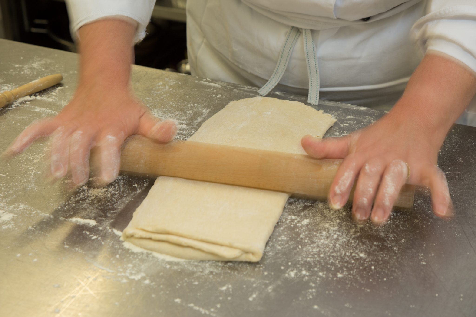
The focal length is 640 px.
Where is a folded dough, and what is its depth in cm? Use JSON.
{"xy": [222, 204], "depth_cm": 81.2}
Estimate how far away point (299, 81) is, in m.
1.12
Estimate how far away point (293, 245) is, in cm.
78.0
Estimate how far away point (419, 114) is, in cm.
84.3
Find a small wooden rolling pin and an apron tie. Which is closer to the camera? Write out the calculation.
Small wooden rolling pin: at (237, 166), depth ≈ 83.0 cm
Apron tie: at (285, 60), depth ≈ 107.8 cm
Compare the depths: 83.0 < 107.8
Closer: small wooden rolling pin
